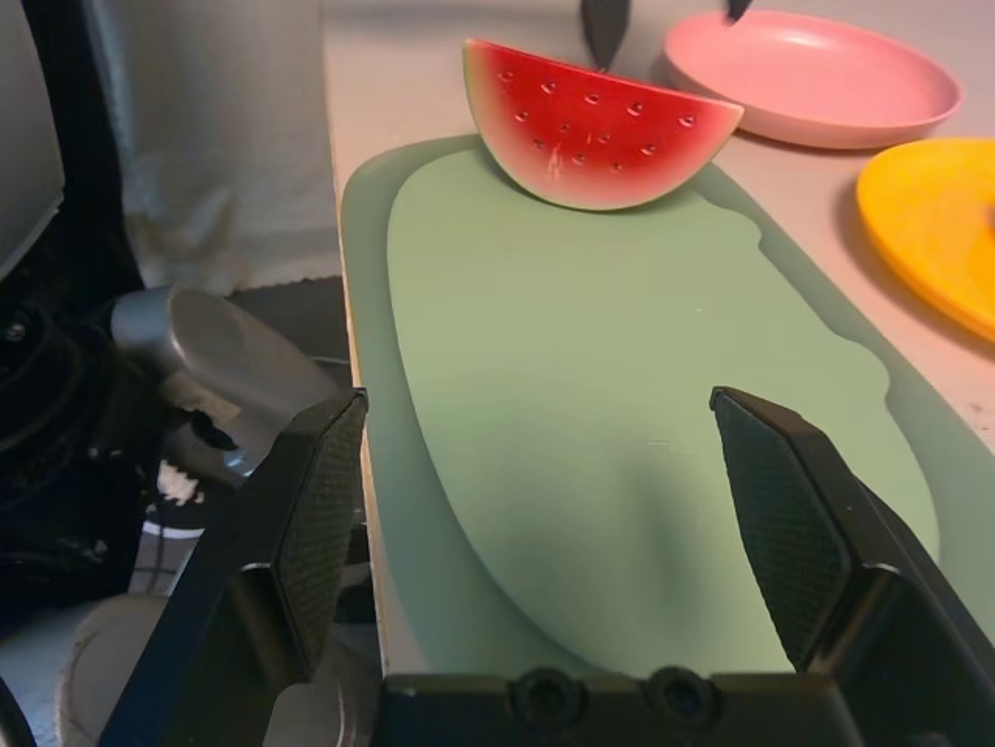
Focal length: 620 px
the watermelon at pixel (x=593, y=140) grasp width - 62 millimetres
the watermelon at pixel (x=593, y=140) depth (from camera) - 297 millimetres
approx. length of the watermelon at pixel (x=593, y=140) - 116 millimetres
